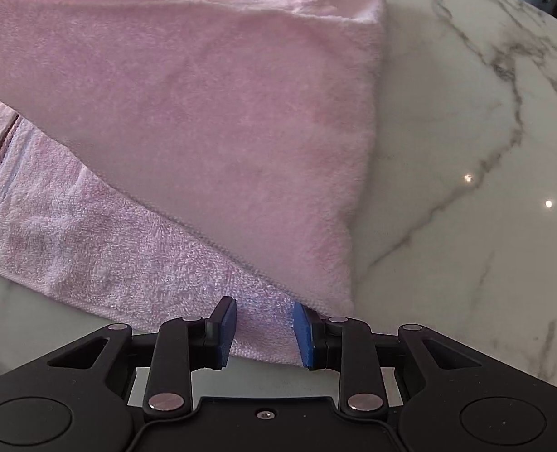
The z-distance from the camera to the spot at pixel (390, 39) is 24.7 centimetres.
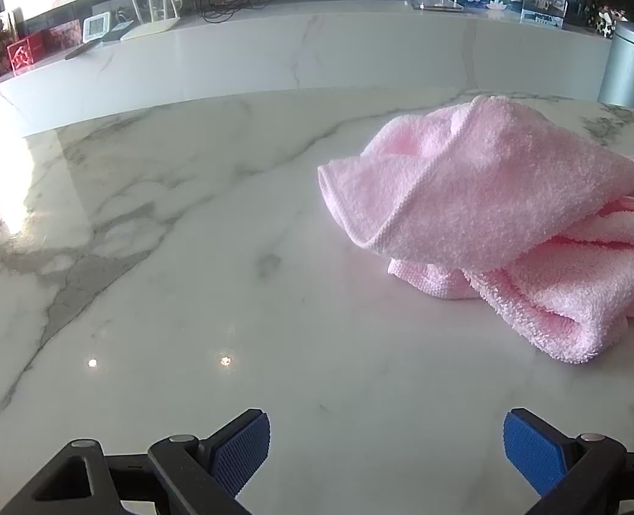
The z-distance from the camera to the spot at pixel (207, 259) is 24.4 centimetres.
